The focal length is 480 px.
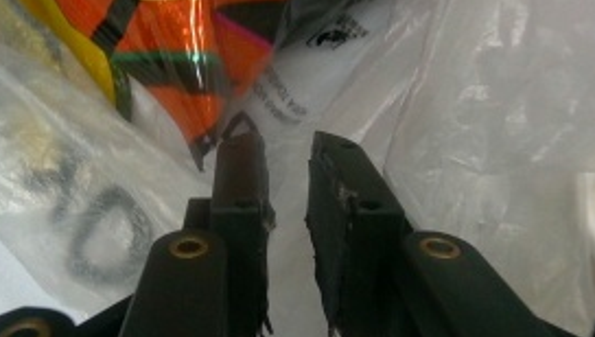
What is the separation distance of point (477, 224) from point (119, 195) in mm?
113

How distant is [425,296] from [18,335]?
53mm

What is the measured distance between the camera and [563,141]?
176 mm

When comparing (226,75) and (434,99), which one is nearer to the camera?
(226,75)

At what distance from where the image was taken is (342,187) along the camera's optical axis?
8.4cm

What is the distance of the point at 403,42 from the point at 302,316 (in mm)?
108

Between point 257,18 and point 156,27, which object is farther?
point 257,18

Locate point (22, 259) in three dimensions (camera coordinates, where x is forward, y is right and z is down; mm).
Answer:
(140, -86, 29)

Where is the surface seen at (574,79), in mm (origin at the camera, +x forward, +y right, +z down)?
(186, 100, -33)

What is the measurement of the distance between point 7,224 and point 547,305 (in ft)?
0.545

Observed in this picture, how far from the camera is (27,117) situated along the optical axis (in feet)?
0.490

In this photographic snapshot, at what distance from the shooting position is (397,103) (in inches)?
6.88

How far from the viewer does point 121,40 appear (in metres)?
0.110

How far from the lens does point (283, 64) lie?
0.173m

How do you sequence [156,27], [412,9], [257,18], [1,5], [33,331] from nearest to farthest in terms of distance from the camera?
[33,331], [156,27], [257,18], [1,5], [412,9]

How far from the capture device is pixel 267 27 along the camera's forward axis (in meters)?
0.130

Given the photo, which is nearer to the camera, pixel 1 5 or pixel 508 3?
pixel 1 5

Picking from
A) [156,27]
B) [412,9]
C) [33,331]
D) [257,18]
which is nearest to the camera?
[33,331]

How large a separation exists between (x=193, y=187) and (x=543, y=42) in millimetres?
145

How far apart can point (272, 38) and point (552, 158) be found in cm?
10.9

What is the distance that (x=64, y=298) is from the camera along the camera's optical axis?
0.440 ft

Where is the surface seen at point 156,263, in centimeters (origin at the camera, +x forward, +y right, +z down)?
(6.6, -2.0, 1.4)

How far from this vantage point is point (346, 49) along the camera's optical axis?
0.594 feet
